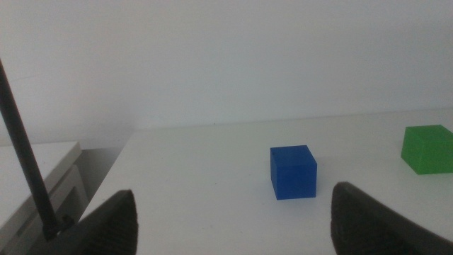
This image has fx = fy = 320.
> Must the end effector translate rightward to align with the thin dark rod?
(a) Yes (b) No
b
> tool tip to the green cube at (427, 152), distance please
(a) 0.868 metres (b) 1.256 metres (c) 0.414 metres (d) 0.600 metres
c
> How far do the arm's fingertips sit from the blue cube at (293, 162)?
(a) 0.300 metres (b) 0.137 metres (c) 0.063 metres
a
> Estimate the distance between the camera and the thin dark rod.
(a) 1.584 metres (b) 0.219 metres (c) 0.424 metres (d) 0.820 metres
c
